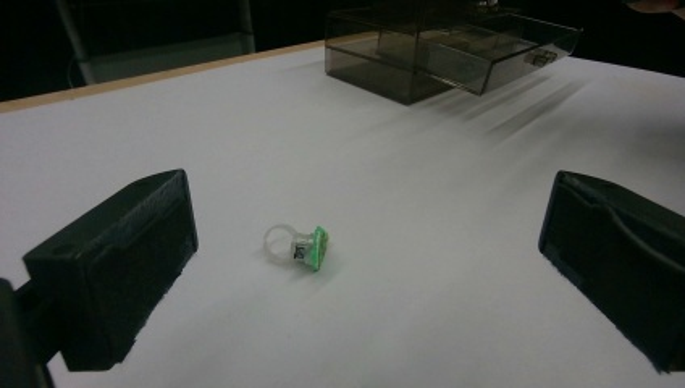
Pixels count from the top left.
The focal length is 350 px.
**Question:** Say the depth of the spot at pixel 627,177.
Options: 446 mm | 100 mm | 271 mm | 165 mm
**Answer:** 271 mm

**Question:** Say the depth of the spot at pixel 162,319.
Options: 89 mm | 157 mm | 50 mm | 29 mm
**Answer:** 157 mm

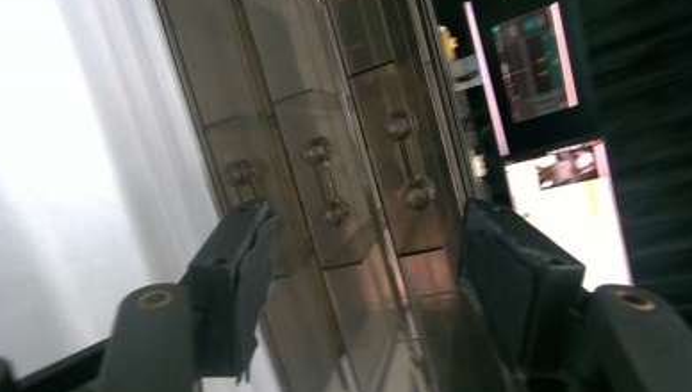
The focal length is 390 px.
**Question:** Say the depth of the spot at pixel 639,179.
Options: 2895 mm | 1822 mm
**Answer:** 1822 mm

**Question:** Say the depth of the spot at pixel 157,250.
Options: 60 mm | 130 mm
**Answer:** 130 mm

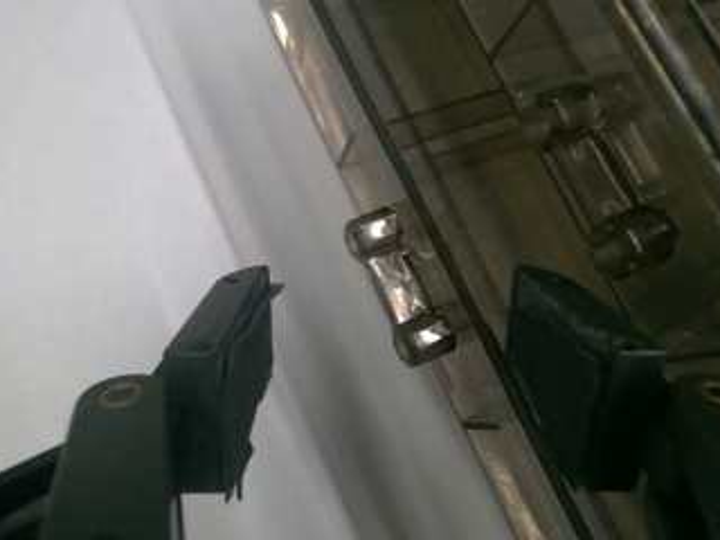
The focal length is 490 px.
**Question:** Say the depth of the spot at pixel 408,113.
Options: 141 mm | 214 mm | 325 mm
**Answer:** 141 mm

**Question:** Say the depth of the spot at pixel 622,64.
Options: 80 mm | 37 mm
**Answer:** 80 mm

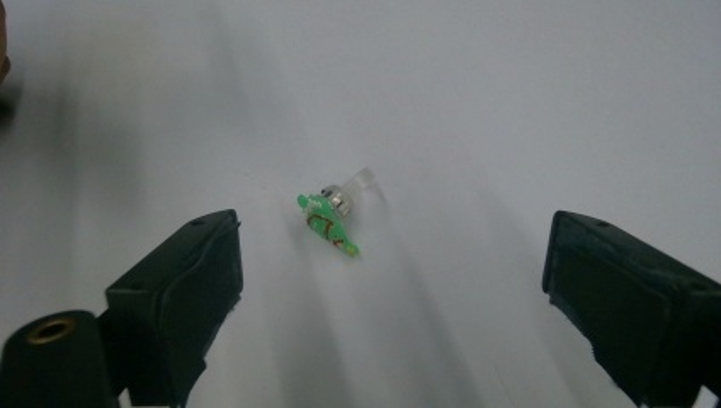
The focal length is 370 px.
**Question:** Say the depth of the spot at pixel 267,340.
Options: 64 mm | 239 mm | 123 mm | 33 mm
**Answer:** 123 mm

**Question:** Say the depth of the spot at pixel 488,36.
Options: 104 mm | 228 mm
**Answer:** 228 mm

